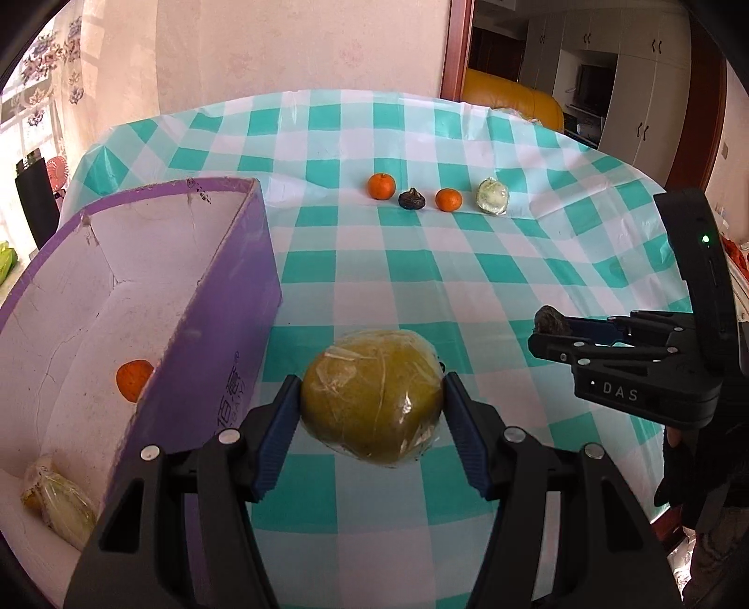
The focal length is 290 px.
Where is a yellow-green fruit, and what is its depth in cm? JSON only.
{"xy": [373, 389], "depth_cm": 10.0}
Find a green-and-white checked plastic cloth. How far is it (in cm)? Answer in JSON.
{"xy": [347, 531], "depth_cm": 13.9}
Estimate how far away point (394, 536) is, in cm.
13.8
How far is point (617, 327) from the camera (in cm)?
15.4
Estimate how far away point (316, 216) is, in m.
0.39
